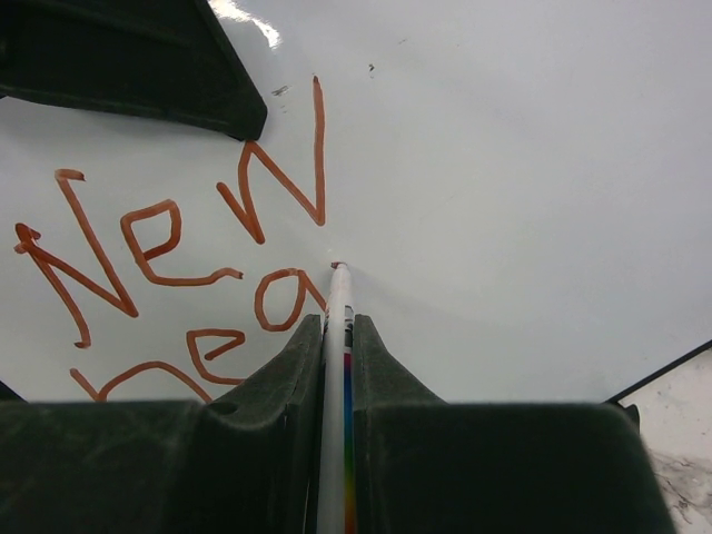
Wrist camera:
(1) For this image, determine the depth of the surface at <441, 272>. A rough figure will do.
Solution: 205 mm
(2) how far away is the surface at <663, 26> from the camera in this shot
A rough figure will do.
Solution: 186 mm
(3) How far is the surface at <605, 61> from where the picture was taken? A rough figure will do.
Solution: 184 mm
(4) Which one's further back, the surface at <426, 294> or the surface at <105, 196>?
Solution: The surface at <426, 294>
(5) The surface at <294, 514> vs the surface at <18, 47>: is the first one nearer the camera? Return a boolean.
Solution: True
